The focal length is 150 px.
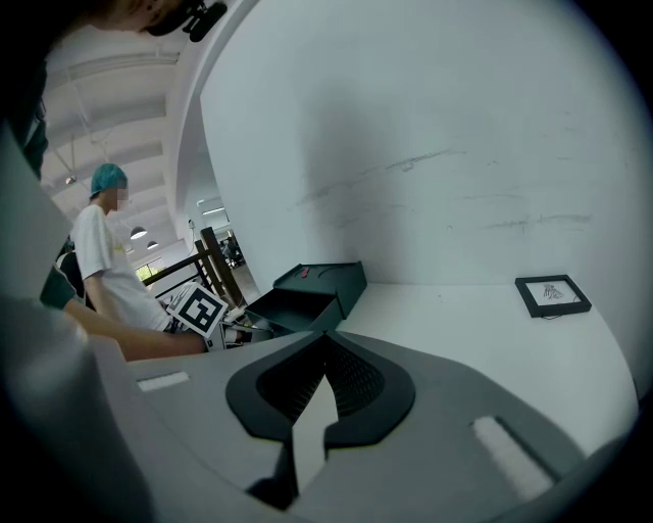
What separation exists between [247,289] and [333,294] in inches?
116.20

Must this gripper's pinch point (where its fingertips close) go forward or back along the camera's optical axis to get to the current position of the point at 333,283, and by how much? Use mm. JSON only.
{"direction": "forward", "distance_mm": 256}

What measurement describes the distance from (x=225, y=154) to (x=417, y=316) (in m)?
0.99

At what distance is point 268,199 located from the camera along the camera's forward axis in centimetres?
54.4

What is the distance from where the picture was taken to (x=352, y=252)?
1.411 ft

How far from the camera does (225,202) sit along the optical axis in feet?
2.54

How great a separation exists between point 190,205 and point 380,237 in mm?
4590

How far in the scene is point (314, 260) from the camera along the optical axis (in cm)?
53.1

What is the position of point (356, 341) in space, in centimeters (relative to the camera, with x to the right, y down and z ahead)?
(1.8, 5.2, 8.8)

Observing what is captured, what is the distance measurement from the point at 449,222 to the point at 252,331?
0.44 metres

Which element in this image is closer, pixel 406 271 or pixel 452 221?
pixel 452 221

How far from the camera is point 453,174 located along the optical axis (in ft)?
0.72

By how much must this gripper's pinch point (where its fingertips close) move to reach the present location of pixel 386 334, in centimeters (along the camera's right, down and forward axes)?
(11.7, 9.1, 15.7)

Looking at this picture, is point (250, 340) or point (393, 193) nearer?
point (250, 340)

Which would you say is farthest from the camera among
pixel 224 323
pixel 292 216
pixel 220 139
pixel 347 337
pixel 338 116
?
pixel 220 139

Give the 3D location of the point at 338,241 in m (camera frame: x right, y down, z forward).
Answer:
(0.030, -0.047, 0.442)

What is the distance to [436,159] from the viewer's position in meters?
0.23

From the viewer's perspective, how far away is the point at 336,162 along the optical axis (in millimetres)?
346

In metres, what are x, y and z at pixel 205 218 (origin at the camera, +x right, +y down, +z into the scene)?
(-3.355, -1.096, 3.522)

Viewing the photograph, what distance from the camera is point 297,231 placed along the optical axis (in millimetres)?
524

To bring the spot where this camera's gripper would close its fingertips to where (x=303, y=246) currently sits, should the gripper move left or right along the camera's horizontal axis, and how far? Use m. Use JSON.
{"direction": "left", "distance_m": 0.078}

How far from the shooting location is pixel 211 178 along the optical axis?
3001mm

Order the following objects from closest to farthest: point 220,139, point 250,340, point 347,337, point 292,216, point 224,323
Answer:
point 347,337
point 224,323
point 250,340
point 292,216
point 220,139

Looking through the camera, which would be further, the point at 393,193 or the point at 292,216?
the point at 292,216

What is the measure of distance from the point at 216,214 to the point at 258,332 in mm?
4769

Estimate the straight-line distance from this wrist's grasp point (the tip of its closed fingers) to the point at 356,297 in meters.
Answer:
0.28

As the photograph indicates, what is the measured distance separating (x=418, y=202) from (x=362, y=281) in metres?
0.24
